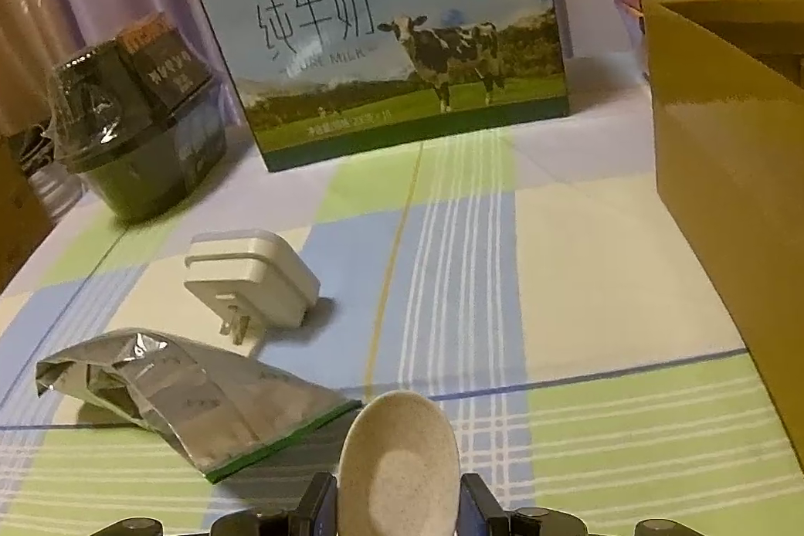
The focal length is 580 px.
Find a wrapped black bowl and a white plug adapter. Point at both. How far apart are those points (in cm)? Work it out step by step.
Wrapped black bowl: at (136, 140), depth ~ 43.5 cm
White plug adapter: at (251, 277), depth ~ 28.1 cm
Offset across the image ~ 20.7 cm
Depth offset = 43.5 - 28.1 = 15.4 cm
Distance = sqrt(offset across the image**2 + depth offset**2) = sqrt(20.7**2 + 15.4**2) = 25.8 cm
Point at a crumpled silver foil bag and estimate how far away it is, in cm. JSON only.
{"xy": [197, 401], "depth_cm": 22.7}
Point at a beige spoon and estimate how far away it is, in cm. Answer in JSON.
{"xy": [398, 495], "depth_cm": 13.9}
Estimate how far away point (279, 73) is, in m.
0.430
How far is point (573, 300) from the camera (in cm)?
28.3
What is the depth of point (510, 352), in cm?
26.9
